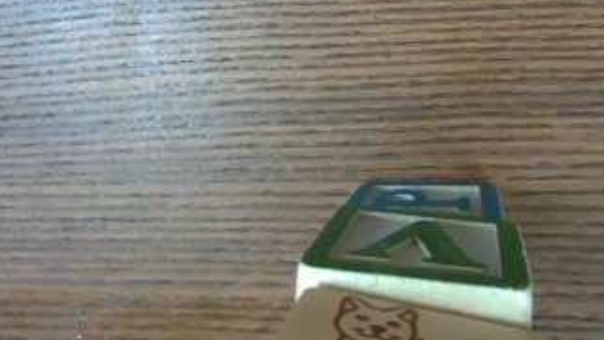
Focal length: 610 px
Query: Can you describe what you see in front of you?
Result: I see a wood-grain surface, mostly empty, with a few toy blocks gathered toward the lower right. One has a green frame and a raised letter, a blue-framed one is just behind it, and a pale face with a red animal drawing is cut off at the bottom edge.
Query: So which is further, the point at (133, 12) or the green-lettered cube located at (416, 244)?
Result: The point at (133, 12).
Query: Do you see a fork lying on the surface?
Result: No, there's no fork.
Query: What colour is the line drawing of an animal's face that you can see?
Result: Reddish brown.
